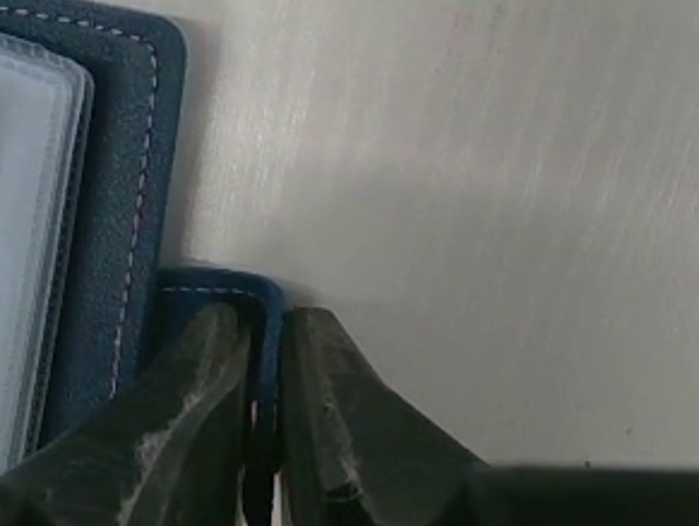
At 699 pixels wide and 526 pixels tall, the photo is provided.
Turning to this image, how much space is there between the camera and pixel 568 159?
0.485ft

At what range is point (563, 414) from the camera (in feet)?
0.540

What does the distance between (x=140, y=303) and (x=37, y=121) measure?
0.032m

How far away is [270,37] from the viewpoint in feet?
0.460

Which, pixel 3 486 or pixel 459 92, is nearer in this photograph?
pixel 3 486

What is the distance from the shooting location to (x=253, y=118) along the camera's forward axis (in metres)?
0.145

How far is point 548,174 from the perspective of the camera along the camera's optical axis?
149mm

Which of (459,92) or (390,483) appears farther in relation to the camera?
(459,92)

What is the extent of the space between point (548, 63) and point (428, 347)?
1.97 inches

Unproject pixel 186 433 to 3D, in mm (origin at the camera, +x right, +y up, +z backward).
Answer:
(-15, -16, -89)

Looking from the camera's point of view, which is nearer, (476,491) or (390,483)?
(476,491)

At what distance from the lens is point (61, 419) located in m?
0.149

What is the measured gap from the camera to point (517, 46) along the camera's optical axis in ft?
0.463

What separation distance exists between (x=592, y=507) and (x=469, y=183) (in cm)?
11.8

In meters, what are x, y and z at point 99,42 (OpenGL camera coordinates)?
(-0.036, 0.032, -0.134)

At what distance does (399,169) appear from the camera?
0.486 ft

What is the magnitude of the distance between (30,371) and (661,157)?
0.340ft

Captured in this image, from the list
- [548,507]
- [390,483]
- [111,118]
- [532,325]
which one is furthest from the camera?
[532,325]

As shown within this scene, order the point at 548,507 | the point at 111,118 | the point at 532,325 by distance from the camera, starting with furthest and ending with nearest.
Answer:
the point at 532,325
the point at 111,118
the point at 548,507

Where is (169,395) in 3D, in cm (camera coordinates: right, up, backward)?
(-1.9, -1.4, -10.0)

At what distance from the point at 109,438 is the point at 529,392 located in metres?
0.092

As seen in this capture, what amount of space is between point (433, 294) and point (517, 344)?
0.017 metres

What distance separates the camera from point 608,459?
0.551 feet
